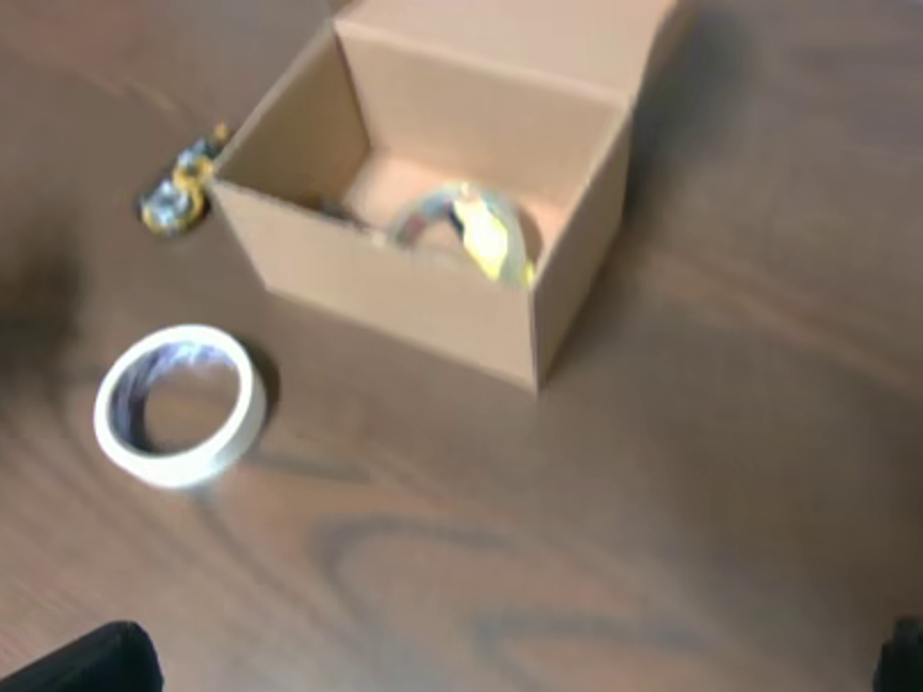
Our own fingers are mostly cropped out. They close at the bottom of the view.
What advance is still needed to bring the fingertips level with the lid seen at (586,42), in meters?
0.394 meters
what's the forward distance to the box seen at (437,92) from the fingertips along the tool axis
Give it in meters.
0.413 meters
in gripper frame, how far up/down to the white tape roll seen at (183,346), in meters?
0.078 meters down
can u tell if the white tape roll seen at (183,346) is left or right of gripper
Left
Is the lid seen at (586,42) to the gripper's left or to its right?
Right
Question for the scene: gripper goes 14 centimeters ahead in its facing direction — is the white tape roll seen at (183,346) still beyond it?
Yes
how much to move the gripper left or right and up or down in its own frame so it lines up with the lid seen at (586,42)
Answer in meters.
0.040 meters right / 0.086 meters up
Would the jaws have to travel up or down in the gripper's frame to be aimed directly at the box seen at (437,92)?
Up
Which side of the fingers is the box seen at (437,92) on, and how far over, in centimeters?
4.6 centimeters left
